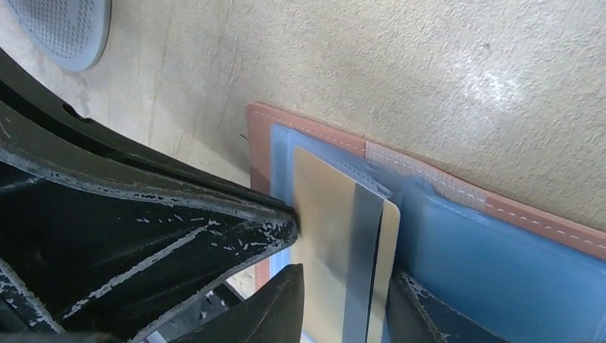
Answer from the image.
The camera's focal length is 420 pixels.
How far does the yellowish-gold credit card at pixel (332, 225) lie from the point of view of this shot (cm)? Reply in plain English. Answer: From the viewpoint of this photo, the yellowish-gold credit card at pixel (332, 225) is 15.0 centimetres away.
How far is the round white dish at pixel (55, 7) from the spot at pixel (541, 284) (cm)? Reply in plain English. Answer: From the round white dish at pixel (55, 7) to the spot at pixel (541, 284) it is 29.1 centimetres.
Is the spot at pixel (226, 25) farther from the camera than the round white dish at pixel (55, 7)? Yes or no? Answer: No.
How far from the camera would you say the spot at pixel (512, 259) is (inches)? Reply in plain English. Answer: Along the camera's viewing axis, the spot at pixel (512, 259) is 4.1 inches out.
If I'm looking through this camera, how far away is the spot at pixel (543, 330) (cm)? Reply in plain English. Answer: The spot at pixel (543, 330) is at a depth of 10.3 centimetres.
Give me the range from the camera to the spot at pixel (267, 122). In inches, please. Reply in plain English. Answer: The spot at pixel (267, 122) has a depth from the camera of 6.7 inches.
